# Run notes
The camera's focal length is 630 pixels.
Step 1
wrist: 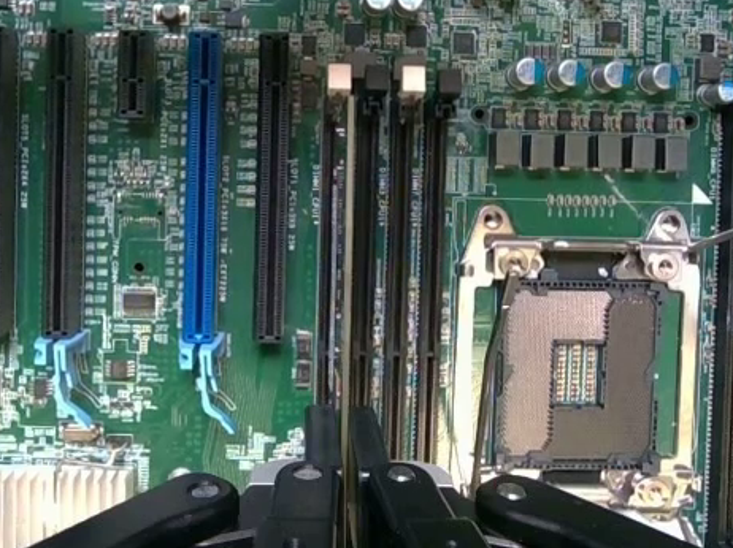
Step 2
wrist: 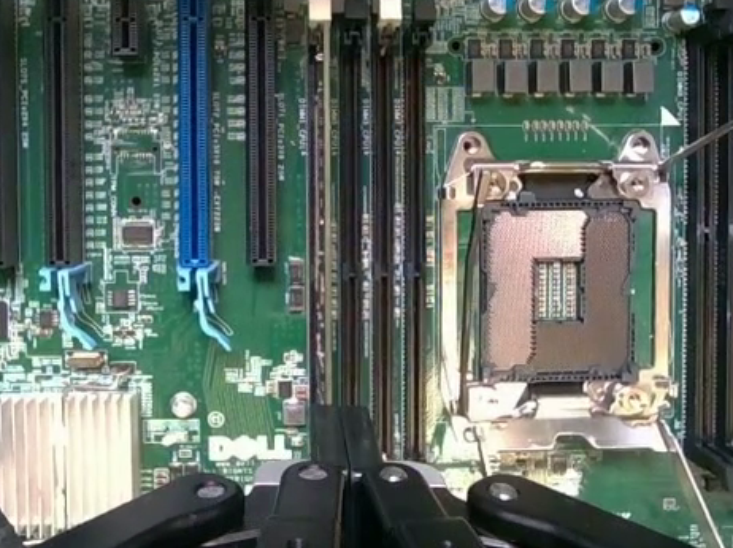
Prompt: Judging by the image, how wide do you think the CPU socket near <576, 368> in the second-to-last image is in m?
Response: 0.049 meters

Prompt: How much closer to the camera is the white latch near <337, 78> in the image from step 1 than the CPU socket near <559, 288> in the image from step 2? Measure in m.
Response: 0.031 meters

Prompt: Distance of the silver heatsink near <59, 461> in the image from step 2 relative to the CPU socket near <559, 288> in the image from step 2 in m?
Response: 0.168 meters

